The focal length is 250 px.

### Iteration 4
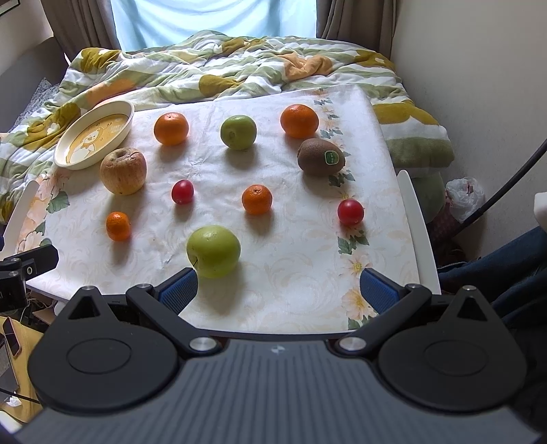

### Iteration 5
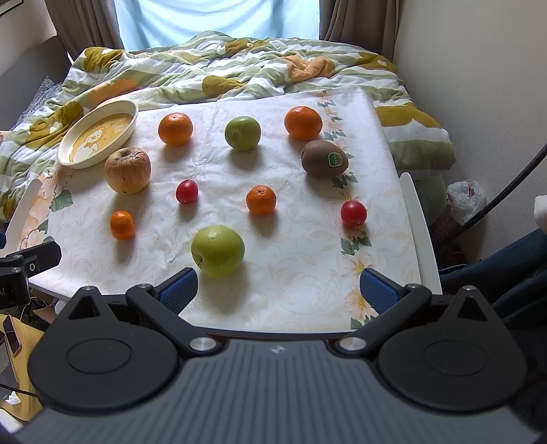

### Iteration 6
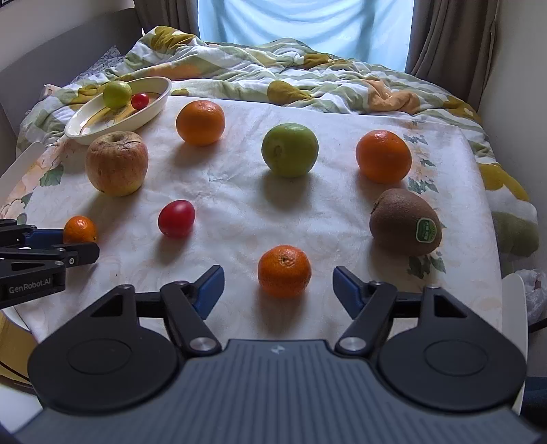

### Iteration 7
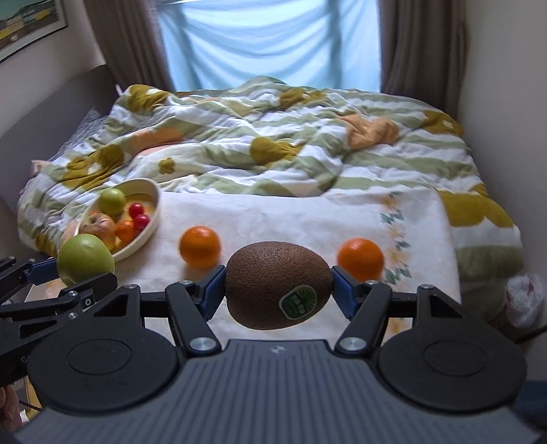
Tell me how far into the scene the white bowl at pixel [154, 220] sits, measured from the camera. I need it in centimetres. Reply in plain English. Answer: The depth is 36.0 cm.
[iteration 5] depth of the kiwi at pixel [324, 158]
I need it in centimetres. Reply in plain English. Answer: The kiwi at pixel [324, 158] sits about 31.0 cm away.
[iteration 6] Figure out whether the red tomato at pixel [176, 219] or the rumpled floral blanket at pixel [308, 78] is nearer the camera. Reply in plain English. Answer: The red tomato, by the look of it.
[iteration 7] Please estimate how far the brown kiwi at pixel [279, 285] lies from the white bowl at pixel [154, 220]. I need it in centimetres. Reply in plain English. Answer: 31.1 cm
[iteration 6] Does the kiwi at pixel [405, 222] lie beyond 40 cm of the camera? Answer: No
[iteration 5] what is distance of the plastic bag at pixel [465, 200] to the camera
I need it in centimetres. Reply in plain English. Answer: About 62.4 cm from the camera.
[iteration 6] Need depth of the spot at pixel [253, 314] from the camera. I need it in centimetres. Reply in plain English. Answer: Close to 16.0 cm.
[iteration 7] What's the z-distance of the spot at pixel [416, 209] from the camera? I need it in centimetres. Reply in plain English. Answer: I'd say 34.4 cm.
